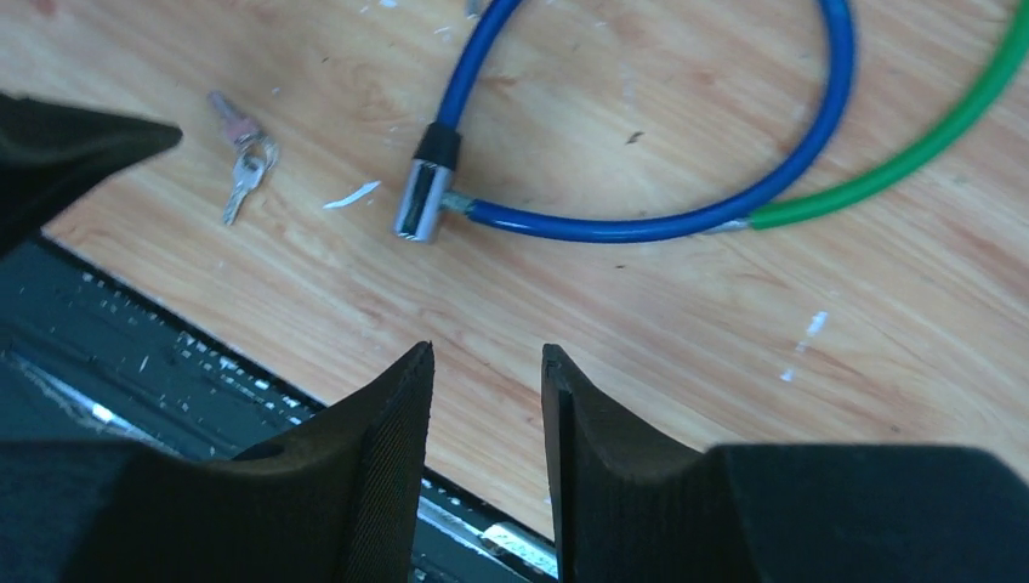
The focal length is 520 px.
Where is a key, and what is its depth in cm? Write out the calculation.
Location: (248, 173)
Edges: (226, 224), (255, 156)
Apparent span = sqrt((255 - 226)**2 + (224 - 156)**2) = 74 px
True span ~ 4.2 cm
Depth = focal length * true span / apparent span = 520 * 4.2 / 74 = 29.5 cm
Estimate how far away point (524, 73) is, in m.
0.281
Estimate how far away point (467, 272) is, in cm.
28.8
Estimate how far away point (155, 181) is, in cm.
29.6
